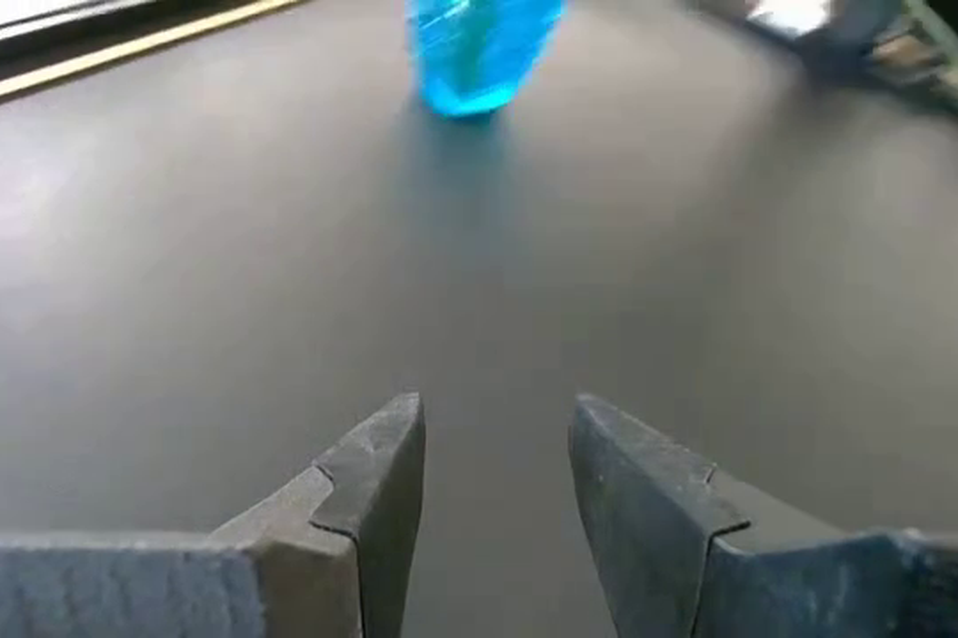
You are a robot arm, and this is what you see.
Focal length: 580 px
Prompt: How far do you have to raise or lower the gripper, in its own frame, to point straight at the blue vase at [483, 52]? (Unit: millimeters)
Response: 89 up

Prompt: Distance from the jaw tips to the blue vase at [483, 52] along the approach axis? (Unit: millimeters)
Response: 256

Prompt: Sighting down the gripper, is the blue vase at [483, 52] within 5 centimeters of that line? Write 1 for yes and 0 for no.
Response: 0

